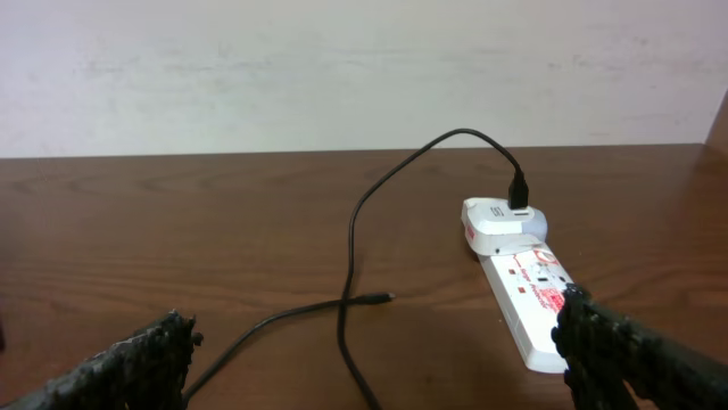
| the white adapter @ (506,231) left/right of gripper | Right. |
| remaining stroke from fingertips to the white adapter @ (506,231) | 0.212 m. |
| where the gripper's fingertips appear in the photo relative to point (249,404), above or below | Above. |
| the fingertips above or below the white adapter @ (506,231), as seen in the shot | Below. |
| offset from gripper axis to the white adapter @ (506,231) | 0.126 m right, then 0.085 m down. |
